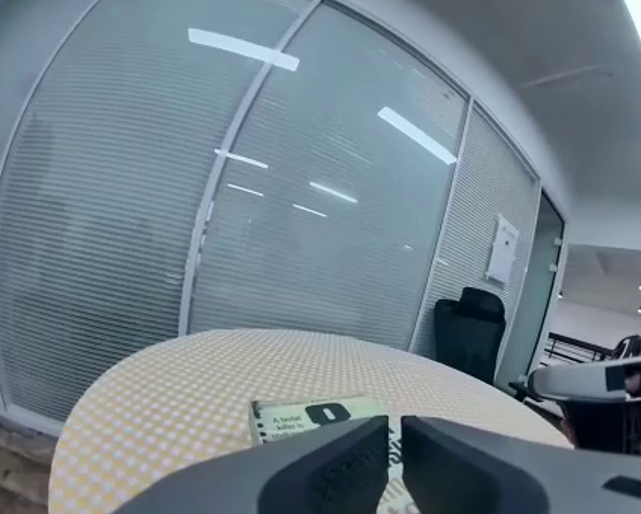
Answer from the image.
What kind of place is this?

It looks like an indoor office space with glass partitions.

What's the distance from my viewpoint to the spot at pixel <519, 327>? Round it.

~1.8 m

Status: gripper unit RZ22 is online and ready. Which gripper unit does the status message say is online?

The gripper unit that is online is RZ22.

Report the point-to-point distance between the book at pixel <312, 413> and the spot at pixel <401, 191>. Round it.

~1.1 m

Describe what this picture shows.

A wide-angle view from behind dark gripper jaws shows a pale green printed item on a table with a checkered cover, with frosted glass panels and a black chair behind it.

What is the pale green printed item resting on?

The table with the checkered cover

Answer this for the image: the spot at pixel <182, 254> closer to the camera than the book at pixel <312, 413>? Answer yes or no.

no

